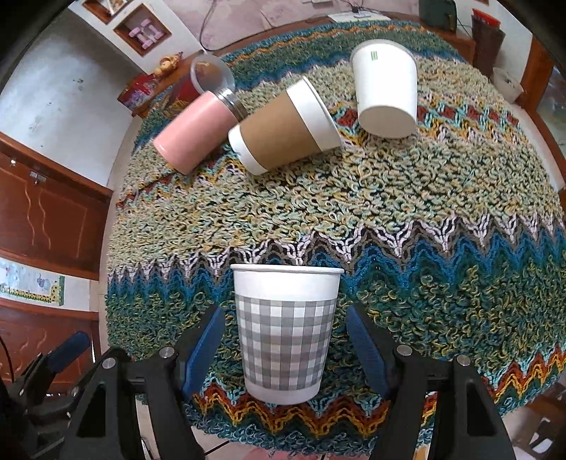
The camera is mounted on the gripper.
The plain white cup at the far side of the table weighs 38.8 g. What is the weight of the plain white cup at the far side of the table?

38.8 g.

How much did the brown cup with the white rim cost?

Can't tell from the photo.

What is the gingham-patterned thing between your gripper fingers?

A paper cup.

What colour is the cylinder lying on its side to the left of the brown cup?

The cylinder is pink.

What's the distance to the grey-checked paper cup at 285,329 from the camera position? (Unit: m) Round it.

roughly 0.11 metres

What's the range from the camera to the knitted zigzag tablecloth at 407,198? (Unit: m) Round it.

roughly 0.15 metres

